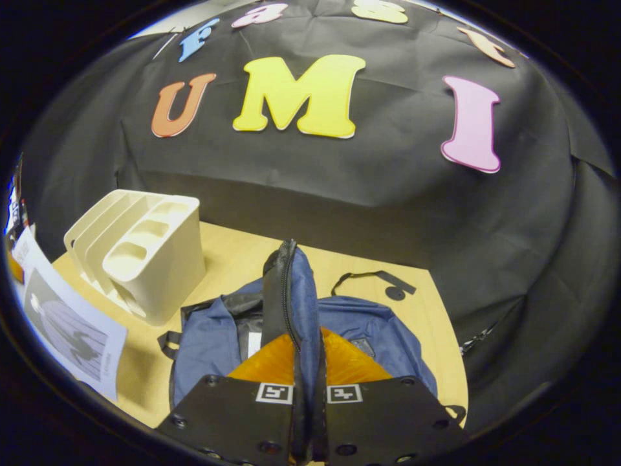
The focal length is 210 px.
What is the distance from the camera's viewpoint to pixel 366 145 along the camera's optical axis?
47.6 cm

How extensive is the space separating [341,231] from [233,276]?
33.2 cm

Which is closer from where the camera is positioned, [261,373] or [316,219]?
[261,373]

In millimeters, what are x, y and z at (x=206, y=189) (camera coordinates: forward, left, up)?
(635, 359, 170)

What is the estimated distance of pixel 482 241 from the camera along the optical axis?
0.47 m

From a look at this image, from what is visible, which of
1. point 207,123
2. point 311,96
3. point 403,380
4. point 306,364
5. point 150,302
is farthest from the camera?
point 207,123

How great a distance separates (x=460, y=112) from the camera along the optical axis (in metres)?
0.34

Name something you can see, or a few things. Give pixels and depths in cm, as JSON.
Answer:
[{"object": "blue schoolbag", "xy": [376, 330], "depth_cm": 30.2}]

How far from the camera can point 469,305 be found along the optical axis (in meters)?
0.55

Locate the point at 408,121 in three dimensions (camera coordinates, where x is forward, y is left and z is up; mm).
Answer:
(413, -249, 326)

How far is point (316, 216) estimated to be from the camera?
0.59 metres

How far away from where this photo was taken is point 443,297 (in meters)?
0.58

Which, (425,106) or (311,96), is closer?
(425,106)

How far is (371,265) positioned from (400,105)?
53.5cm

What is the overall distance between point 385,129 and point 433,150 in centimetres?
13.6

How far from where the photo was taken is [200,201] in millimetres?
661

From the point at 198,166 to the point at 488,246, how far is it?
3.282 feet

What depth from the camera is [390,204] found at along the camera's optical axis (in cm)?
52.1
